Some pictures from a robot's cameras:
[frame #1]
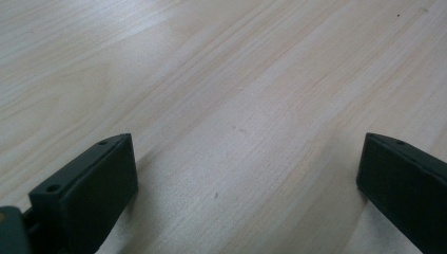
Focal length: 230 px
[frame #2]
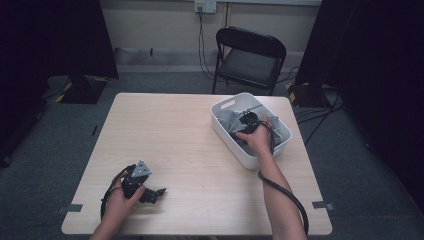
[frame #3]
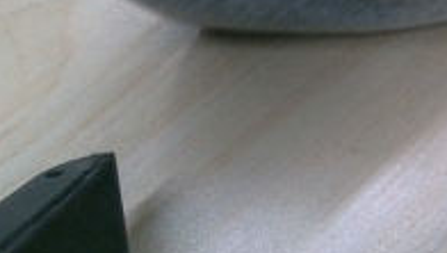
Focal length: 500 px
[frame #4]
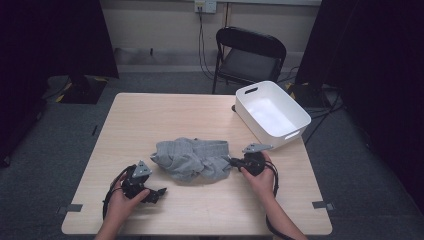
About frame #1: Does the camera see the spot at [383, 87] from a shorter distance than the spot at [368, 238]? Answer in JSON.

{"estimate": false}

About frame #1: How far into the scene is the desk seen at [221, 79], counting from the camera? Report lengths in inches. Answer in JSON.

{"estimate_in": 4.8}

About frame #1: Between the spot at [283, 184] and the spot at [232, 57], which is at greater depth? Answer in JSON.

{"estimate": "spot at [232, 57]"}

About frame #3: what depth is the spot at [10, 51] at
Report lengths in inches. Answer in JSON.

{"estimate_in": 5.2}

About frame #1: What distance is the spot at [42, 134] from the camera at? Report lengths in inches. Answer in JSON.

{"estimate_in": 4.3}

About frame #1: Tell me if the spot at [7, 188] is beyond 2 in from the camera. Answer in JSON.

{"estimate": true}

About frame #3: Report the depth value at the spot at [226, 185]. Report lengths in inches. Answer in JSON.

{"estimate_in": 4.2}

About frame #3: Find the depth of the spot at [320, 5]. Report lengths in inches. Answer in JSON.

{"estimate_in": 4.3}

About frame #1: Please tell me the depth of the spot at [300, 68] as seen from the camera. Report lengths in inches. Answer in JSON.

{"estimate_in": 5.0}

